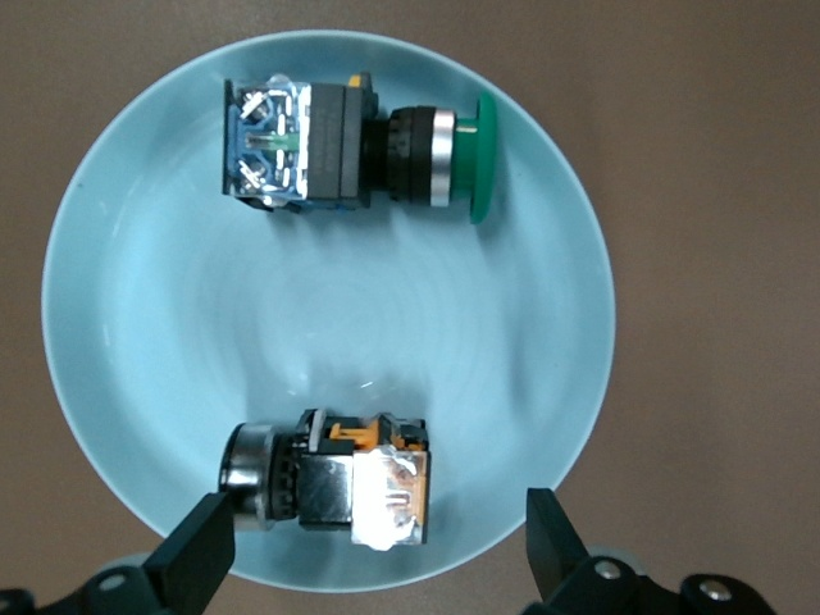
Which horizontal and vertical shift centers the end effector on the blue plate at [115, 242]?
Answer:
left: 9.2 cm, up: 8.6 cm
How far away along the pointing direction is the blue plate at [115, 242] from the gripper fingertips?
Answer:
~1.2 cm
